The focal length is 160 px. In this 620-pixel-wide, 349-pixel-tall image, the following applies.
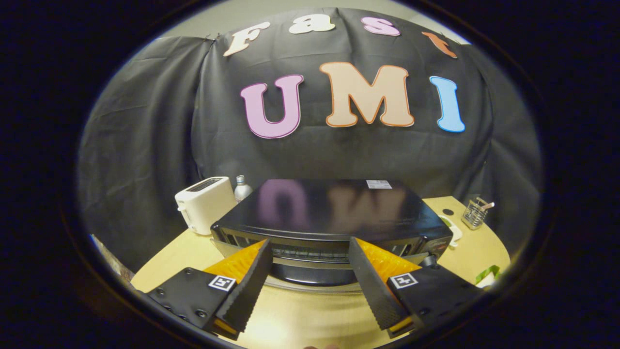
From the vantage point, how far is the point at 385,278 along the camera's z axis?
73mm

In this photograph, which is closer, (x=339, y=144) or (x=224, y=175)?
(x=339, y=144)

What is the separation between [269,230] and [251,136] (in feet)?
1.921

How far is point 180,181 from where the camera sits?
0.600m

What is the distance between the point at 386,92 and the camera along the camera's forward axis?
475 millimetres

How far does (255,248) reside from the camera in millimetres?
120

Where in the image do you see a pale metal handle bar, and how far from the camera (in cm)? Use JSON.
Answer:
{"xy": [310, 263], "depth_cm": 15.1}

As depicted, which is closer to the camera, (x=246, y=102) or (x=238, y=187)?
(x=238, y=187)

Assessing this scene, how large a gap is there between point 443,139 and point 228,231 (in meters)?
0.818

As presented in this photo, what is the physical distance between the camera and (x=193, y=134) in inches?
24.59

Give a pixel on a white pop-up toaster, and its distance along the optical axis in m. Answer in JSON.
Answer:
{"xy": [204, 202], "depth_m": 0.381}

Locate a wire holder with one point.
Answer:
(474, 214)

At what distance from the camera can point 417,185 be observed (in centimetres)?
61.1

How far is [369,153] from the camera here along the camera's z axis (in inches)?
23.68

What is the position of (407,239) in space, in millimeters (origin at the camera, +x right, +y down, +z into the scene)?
(108, 77, 149)

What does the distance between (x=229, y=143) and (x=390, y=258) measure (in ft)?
2.530

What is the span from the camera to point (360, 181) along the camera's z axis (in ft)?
1.077

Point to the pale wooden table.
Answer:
(300, 315)

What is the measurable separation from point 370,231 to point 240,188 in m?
0.379

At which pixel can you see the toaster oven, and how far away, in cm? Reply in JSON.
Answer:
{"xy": [334, 213], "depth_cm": 21.4}

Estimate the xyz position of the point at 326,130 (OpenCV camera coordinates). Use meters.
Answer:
(0.049, -0.224, 0.588)

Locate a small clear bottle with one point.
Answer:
(242, 187)
